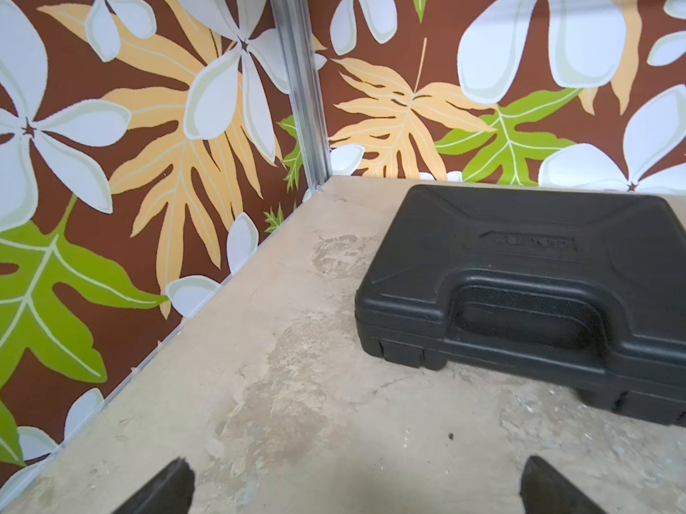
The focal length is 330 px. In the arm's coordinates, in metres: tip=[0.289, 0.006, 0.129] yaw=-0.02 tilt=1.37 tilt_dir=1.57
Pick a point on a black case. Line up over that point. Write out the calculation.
Black case: pixel (557, 306)
Going straight down, the gripper lands: below the image
Error right in the image ≈ 0.129 m
Error up in the image ≈ 0.128 m
Image right, in the arm's axes = (cos(yaw), sin(yaw)) = (cos(-0.02), sin(-0.02)) = (1.000, -0.020)
Image up, in the arm's axes = (-sin(yaw), cos(yaw)) = (0.020, 1.000)
Move = error right * image right + error up * image up = 0.129 * (1.000, -0.020) + 0.128 * (0.020, 1.000) = (0.132, 0.125) m
Goal = tip + move = (0.289, 0.006) + (0.132, 0.125) = (0.421, 0.131) m
Length of the move = sqrt(0.132^2 + 0.125^2) = 0.182 m
Already lined up (within 0.02 m)? 0.182 >= 0.02, so no
